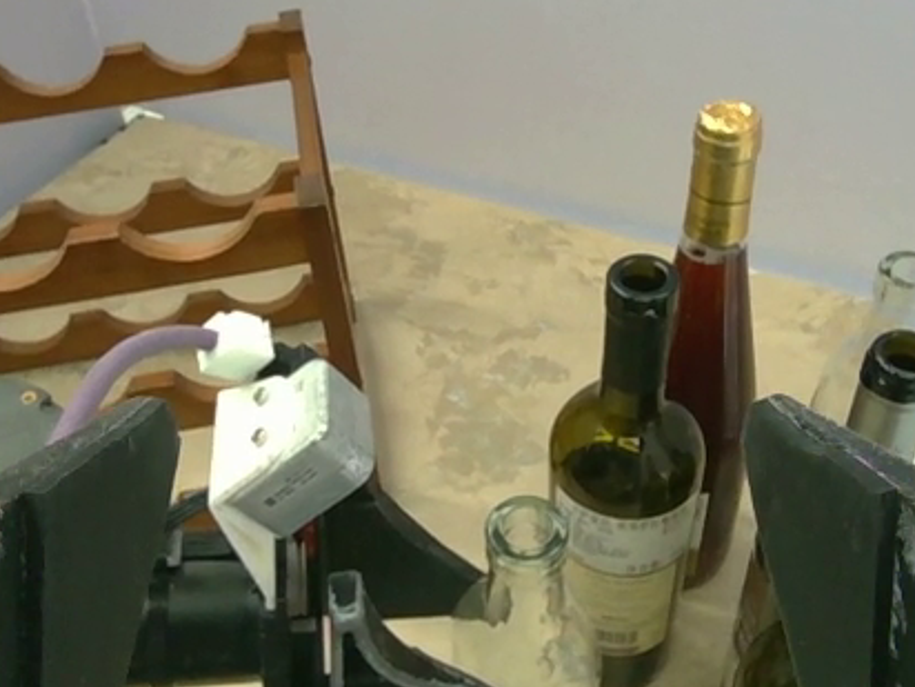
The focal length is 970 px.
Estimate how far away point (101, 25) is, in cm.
105.6
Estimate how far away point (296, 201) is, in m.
0.495
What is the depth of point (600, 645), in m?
0.523
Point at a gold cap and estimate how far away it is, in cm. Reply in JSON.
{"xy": [729, 132], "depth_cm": 41.2}
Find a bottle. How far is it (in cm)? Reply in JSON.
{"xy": [625, 434], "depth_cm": 43.5}
